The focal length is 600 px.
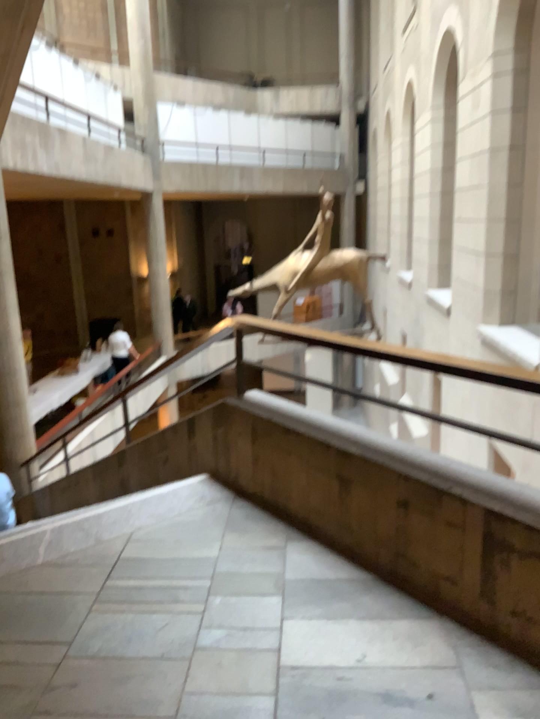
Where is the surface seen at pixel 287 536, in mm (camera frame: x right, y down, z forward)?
(82, 845, 2758)

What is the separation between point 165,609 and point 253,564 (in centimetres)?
42

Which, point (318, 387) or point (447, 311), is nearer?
point (447, 311)

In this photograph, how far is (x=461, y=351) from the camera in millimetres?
2158

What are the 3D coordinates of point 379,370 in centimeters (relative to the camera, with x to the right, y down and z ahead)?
(47, 8, 254)

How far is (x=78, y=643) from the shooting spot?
83.3 inches

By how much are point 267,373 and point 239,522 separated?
80cm

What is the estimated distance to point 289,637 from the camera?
2.10 m

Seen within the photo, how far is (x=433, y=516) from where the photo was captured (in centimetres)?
229

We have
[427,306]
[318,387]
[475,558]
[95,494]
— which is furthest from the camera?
[95,494]

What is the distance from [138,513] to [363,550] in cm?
113

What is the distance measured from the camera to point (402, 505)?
2.41 metres

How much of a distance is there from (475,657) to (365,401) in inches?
42.1

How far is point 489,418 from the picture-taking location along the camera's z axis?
2164mm

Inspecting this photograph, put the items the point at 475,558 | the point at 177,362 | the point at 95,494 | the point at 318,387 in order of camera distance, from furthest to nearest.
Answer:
1. the point at 177,362
2. the point at 95,494
3. the point at 318,387
4. the point at 475,558

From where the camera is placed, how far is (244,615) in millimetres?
2213

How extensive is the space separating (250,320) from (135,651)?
1.74m

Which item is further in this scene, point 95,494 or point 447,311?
point 95,494

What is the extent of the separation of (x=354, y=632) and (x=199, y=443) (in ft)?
6.13

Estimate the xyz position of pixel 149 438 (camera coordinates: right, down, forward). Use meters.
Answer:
(-0.87, 0.63, 4.39)

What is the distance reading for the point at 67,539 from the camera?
9.14 feet

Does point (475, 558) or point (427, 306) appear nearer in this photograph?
point (475, 558)

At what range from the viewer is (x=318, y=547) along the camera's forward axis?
2645 millimetres
